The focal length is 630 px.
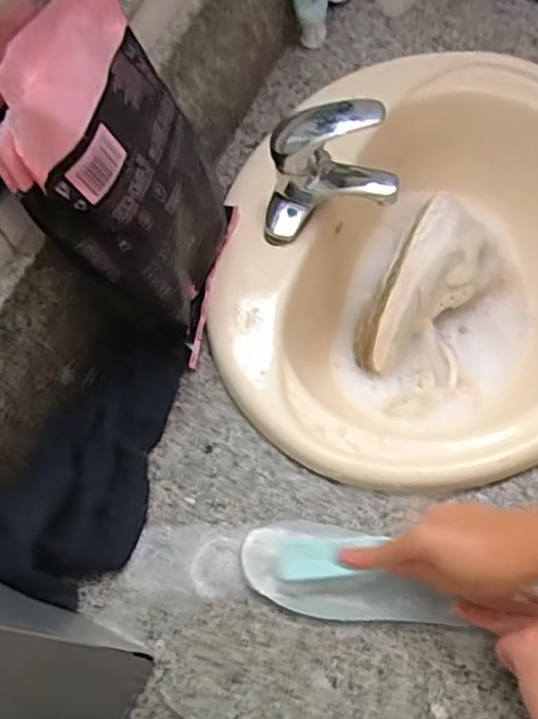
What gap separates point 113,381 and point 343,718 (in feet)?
1.251

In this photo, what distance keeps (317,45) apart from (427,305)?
35.3 centimetres

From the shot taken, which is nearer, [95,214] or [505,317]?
[95,214]

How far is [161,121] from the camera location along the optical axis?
588 millimetres

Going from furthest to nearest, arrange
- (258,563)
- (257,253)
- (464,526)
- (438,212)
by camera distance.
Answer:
(438,212) > (257,253) > (258,563) > (464,526)

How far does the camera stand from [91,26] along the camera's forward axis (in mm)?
544

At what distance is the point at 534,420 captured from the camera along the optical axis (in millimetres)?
579

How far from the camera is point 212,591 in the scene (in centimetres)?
53.8

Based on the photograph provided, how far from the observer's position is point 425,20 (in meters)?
0.859

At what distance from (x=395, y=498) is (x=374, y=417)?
165 mm

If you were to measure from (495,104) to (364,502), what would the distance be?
0.498m

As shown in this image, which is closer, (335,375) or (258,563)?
(258,563)

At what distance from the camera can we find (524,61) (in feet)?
2.568

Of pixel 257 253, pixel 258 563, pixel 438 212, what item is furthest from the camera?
pixel 438 212

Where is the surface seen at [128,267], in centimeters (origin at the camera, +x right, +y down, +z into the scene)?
(-11.3, -7.0, 56.7)

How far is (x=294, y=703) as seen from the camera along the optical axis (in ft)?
1.576

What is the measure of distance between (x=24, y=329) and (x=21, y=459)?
0.119 meters

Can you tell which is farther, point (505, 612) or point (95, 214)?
point (95, 214)

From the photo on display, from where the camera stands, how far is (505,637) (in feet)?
1.385

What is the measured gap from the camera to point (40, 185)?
19.73 inches

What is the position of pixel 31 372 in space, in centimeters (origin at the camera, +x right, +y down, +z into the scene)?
(-20.0, 1.7, 57.8)

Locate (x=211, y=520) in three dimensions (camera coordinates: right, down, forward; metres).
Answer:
(-0.052, 0.148, 0.570)

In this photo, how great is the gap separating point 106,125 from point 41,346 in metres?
0.185
